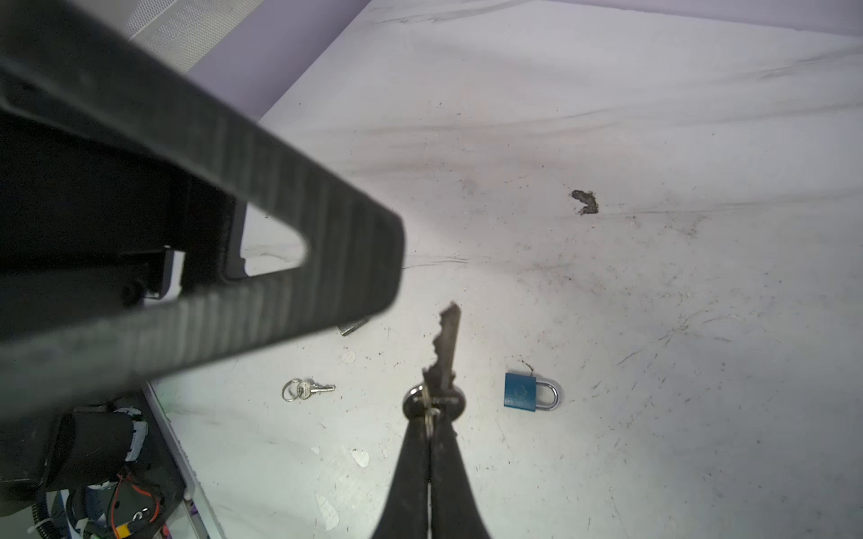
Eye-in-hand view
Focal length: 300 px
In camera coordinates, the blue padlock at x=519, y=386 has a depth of 24.5 cm.
